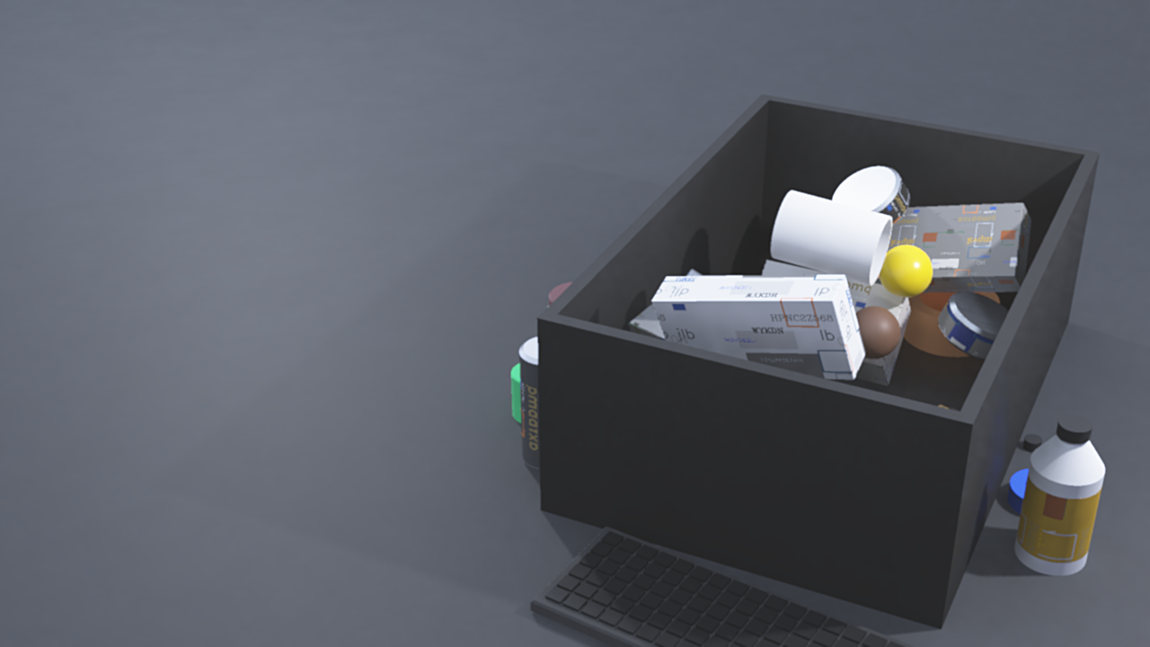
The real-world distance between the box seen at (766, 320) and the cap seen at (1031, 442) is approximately 38 centimeters.
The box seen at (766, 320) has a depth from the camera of 139 centimeters.
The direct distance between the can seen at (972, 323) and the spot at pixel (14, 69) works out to 169 centimeters.
